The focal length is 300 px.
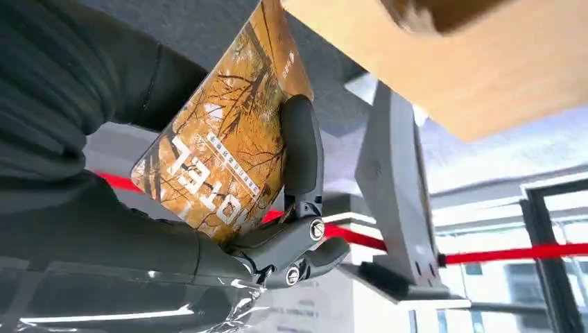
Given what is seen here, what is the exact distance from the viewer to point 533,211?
2.90m

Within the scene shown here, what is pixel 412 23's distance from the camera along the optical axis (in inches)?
6.26

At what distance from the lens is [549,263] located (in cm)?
260.6

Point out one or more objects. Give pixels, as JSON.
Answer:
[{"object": "orange card", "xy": [222, 159]}]

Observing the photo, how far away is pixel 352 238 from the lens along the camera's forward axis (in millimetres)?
1092
